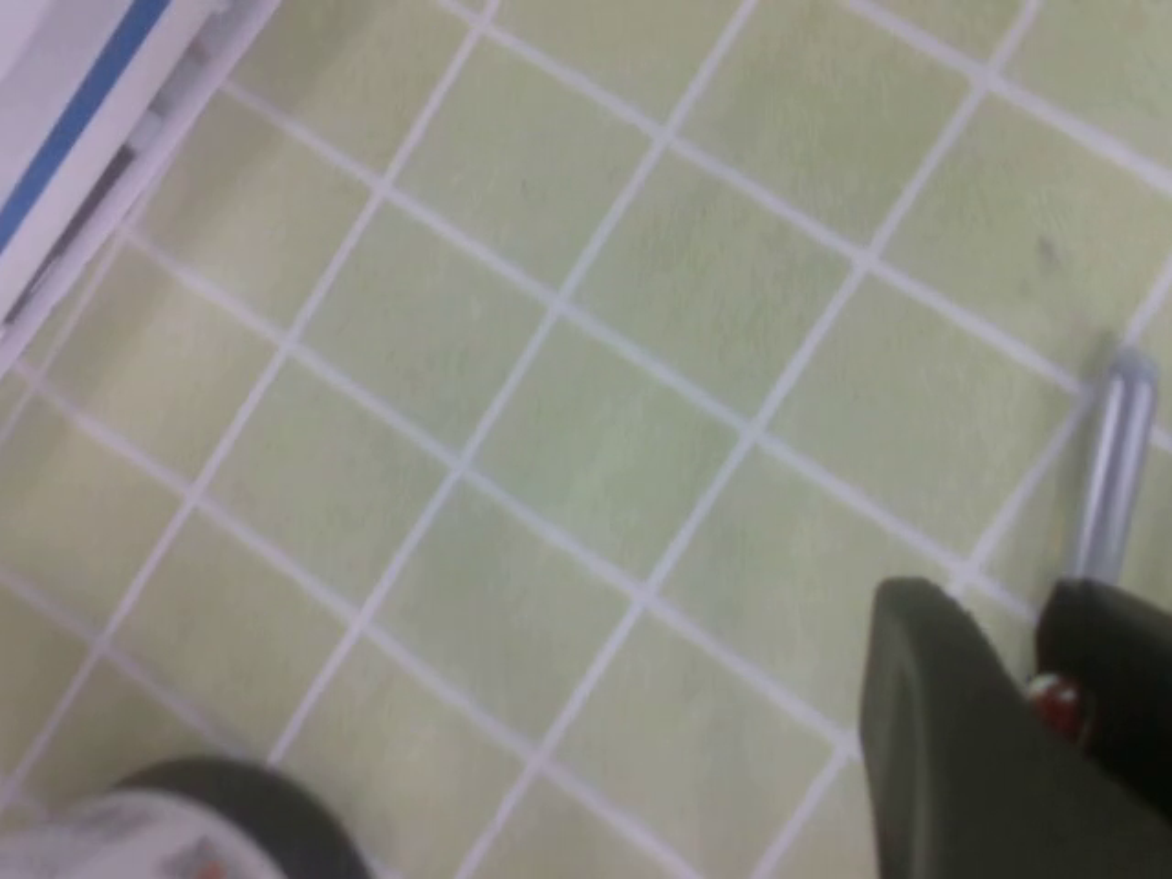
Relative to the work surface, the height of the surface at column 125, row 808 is 30 millimeters.
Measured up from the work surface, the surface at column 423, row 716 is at 0 millimeters.
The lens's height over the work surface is 226 millimeters.
